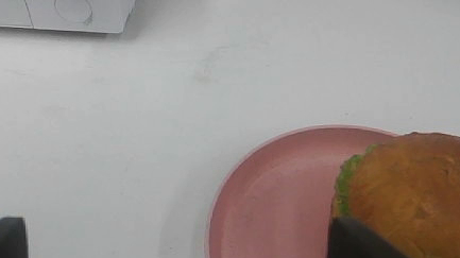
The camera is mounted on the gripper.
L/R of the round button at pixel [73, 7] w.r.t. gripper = left
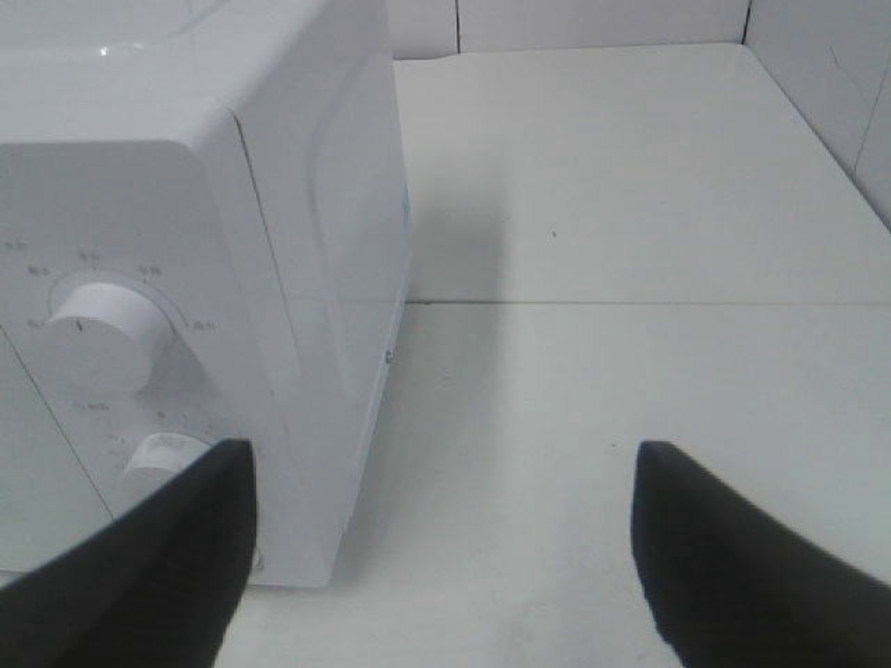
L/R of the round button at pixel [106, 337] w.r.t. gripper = left
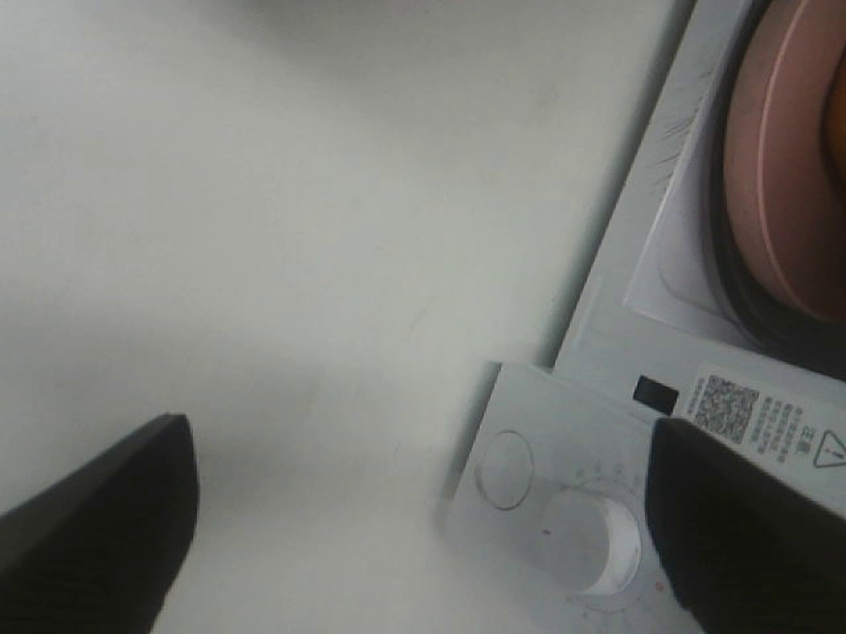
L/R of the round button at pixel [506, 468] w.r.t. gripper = right
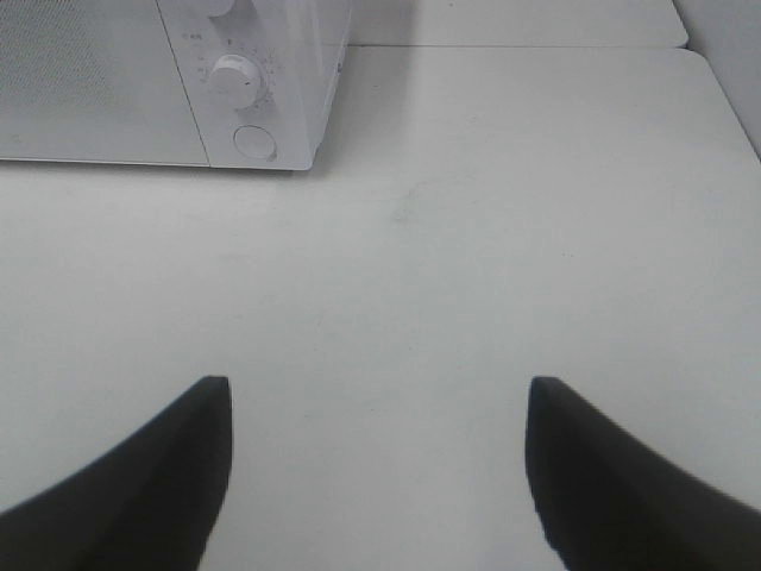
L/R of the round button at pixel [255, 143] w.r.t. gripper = left
